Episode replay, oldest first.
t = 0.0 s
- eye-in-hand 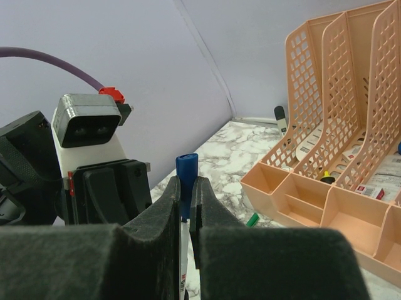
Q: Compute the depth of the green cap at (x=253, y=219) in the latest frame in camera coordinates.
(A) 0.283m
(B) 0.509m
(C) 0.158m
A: B
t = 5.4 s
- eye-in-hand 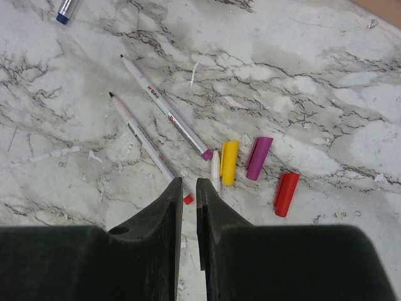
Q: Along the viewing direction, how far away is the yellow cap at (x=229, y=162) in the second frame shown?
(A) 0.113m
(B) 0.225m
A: B
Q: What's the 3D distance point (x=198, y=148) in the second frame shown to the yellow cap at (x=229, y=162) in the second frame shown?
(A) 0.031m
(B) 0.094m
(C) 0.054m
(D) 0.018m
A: A
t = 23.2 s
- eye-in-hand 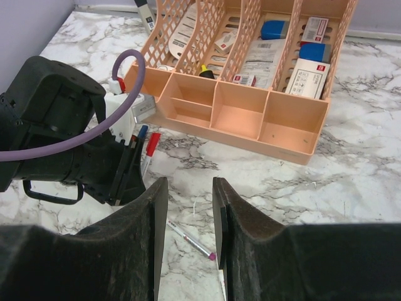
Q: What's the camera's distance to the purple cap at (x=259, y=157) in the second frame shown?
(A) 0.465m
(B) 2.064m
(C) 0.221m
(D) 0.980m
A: C
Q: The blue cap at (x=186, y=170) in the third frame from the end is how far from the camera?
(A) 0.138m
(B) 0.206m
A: A
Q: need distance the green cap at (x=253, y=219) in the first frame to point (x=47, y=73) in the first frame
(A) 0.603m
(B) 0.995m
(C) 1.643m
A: A
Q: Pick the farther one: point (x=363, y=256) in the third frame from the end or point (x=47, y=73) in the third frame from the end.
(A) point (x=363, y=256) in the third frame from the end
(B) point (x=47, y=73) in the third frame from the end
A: B
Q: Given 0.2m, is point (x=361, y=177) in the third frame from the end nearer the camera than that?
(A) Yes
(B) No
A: B
